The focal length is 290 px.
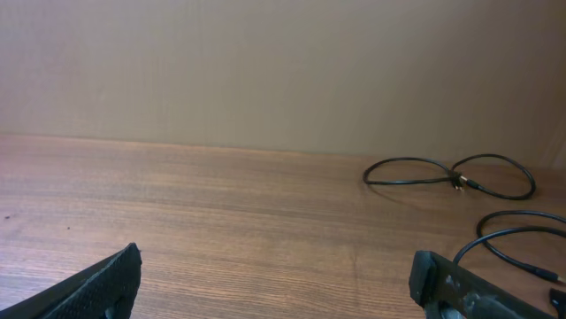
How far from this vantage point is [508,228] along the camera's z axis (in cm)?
40.6

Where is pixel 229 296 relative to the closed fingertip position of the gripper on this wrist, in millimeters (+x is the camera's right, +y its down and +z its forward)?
(-53, 108, 203)

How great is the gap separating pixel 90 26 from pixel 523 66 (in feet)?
2.726

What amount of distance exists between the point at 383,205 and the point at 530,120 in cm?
36.5

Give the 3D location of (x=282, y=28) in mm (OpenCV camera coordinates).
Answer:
(5, -244, 537)

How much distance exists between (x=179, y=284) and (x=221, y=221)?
0.368 ft

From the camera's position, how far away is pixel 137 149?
2.050 ft

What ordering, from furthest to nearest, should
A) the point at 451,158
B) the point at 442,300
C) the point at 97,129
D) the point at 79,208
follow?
the point at 97,129
the point at 451,158
the point at 79,208
the point at 442,300

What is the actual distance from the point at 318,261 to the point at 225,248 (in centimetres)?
11.6

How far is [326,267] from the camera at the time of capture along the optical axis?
33.7cm

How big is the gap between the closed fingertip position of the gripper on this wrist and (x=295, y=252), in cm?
27.6

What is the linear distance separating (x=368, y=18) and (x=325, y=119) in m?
0.201

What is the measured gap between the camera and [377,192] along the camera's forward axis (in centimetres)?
48.8

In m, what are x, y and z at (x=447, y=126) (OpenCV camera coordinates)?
(0.337, -0.066, 0.575)

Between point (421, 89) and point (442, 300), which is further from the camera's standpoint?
point (421, 89)

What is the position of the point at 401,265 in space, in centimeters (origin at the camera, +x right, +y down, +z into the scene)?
(14.5, 12.7, 34.1)

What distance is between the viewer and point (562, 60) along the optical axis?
502mm

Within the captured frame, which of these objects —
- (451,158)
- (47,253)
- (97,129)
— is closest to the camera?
(47,253)

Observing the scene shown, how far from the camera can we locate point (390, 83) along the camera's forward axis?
55.5 centimetres

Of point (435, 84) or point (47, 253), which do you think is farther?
point (435, 84)

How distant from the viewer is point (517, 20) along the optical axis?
48.8cm

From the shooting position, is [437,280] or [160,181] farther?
[160,181]

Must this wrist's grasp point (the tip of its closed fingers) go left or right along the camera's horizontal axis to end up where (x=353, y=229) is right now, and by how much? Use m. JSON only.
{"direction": "right", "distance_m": 0.102}

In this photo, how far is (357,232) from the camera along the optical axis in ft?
1.293

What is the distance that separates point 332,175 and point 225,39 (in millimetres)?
333

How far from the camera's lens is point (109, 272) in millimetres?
77

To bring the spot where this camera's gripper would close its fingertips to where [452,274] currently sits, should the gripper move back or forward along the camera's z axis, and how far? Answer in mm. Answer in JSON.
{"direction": "back", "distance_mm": 18}
